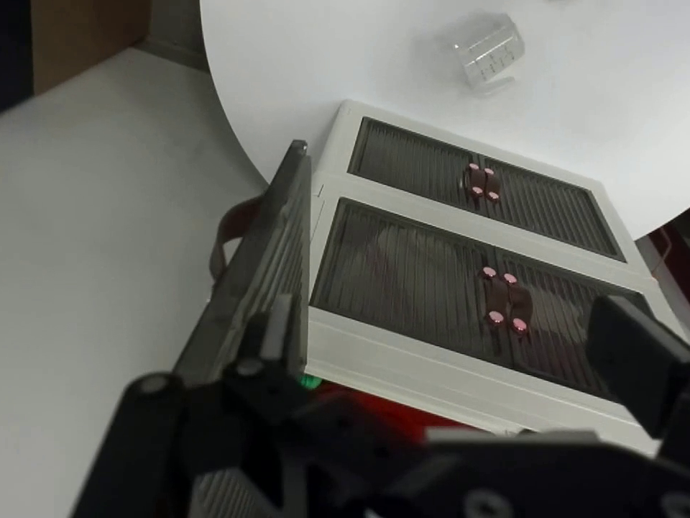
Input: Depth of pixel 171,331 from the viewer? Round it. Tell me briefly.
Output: From the lens, pixel 171,331 is about 78 cm away.
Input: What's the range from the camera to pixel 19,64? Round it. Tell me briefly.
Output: The image puts pixel 19,64 at a depth of 106 cm.
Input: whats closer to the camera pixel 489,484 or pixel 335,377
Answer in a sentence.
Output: In the comparison between pixel 489,484 and pixel 335,377, the closer to the camera is pixel 489,484.
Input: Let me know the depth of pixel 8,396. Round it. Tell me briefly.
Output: Along the camera's viewing axis, pixel 8,396 is 64 cm out.
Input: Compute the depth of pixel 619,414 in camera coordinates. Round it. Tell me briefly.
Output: The depth of pixel 619,414 is 48 cm.
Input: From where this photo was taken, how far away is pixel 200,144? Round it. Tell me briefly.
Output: Looking through the camera, pixel 200,144 is about 120 cm away.
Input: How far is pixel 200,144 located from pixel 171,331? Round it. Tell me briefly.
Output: The distance separating pixel 200,144 and pixel 171,331 is roughly 57 cm.
